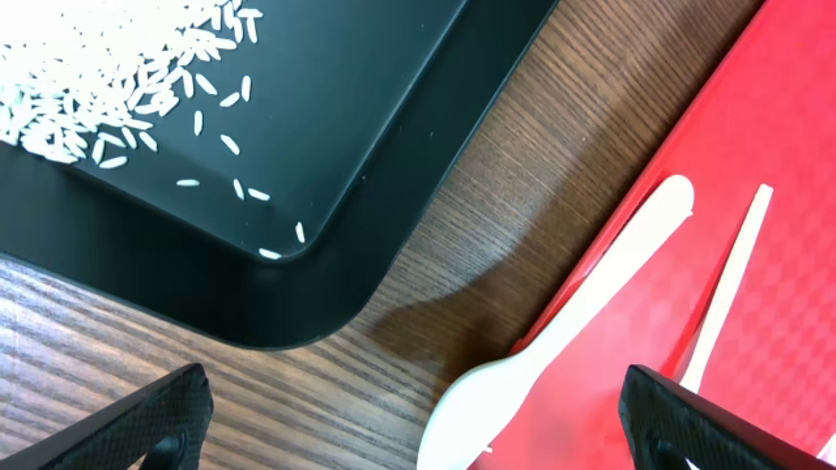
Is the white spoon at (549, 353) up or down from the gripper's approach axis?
Down.

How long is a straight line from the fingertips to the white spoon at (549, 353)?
About 7.9 centimetres.

